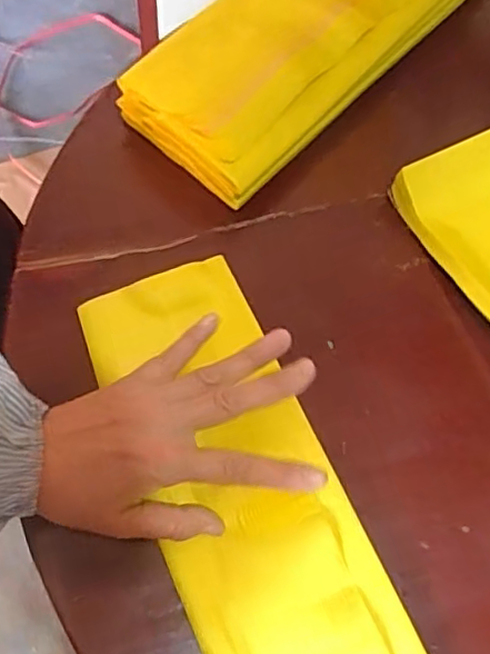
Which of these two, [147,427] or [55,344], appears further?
[55,344]

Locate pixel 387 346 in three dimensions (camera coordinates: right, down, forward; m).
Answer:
(0.097, 0.015, 0.447)

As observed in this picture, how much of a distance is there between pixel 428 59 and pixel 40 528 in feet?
1.656

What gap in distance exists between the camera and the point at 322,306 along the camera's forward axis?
454mm

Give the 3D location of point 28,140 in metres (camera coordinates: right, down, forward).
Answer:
(-0.391, -0.331, 1.142)

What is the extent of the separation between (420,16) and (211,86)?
0.605 ft

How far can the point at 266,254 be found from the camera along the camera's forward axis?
470 mm

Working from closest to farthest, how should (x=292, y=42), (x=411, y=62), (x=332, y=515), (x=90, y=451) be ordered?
(x=90, y=451) < (x=332, y=515) < (x=292, y=42) < (x=411, y=62)

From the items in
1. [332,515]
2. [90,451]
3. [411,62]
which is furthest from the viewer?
[411,62]

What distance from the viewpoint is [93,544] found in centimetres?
36.2

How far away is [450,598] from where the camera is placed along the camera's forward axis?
38.3 cm

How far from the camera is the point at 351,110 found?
552 millimetres

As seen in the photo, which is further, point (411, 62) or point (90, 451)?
point (411, 62)

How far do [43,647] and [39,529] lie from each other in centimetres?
54.6

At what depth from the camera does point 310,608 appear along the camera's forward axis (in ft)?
1.186

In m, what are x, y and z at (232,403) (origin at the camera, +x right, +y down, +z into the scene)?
(-0.008, 0.046, 0.375)

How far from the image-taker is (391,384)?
0.435m

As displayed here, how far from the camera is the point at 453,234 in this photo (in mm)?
470

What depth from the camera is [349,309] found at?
17.93 inches

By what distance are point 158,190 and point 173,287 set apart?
0.325 ft

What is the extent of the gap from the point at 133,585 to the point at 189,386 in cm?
12.5

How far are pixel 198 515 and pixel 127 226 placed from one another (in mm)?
220

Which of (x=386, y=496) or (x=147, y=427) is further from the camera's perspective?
(x=386, y=496)
